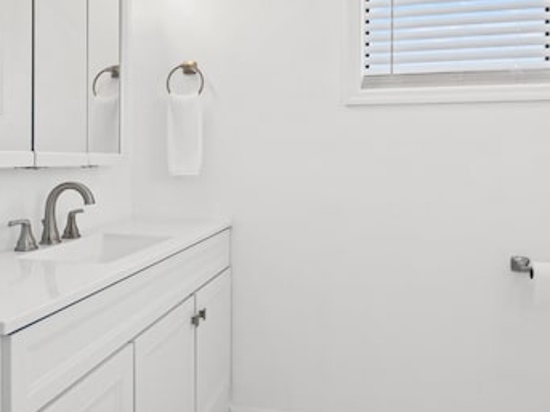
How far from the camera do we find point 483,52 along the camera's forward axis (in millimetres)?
1820

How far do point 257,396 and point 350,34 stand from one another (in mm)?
1518

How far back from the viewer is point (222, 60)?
6.39 ft

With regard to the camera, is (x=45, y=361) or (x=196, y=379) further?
(x=196, y=379)

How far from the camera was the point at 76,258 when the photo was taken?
1546 millimetres

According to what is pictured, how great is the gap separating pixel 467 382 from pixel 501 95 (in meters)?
1.07

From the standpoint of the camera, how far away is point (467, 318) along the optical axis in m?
1.86

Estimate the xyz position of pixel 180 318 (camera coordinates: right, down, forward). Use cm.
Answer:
(-29, 34, 153)

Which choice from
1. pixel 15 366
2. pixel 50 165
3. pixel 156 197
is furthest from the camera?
pixel 156 197

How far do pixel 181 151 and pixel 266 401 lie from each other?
3.53ft

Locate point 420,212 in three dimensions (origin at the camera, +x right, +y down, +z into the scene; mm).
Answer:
(556, 18, 1854)

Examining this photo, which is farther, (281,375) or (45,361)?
(281,375)

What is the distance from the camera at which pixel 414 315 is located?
190cm

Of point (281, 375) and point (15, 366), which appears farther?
point (281, 375)

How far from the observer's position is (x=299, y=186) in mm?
1937

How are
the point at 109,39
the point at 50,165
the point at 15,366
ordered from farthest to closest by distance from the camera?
the point at 109,39 → the point at 50,165 → the point at 15,366

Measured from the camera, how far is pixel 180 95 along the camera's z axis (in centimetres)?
194

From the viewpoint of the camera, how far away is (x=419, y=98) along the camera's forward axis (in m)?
1.79

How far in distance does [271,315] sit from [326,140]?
2.44 ft

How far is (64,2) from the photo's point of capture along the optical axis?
1.49 metres

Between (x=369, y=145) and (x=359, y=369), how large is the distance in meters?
0.88

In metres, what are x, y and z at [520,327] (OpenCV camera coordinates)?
(0.90, 0.44, 1.83)

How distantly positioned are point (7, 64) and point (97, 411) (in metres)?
0.92
